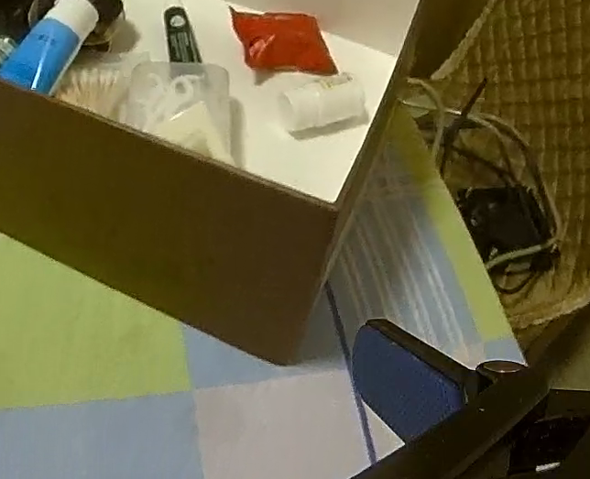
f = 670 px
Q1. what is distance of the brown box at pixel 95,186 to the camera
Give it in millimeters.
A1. The camera is 264 mm from the brown box at pixel 95,186.

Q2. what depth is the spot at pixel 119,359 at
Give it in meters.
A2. 0.31 m, roughly.

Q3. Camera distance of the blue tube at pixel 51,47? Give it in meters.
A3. Looks like 0.36 m.

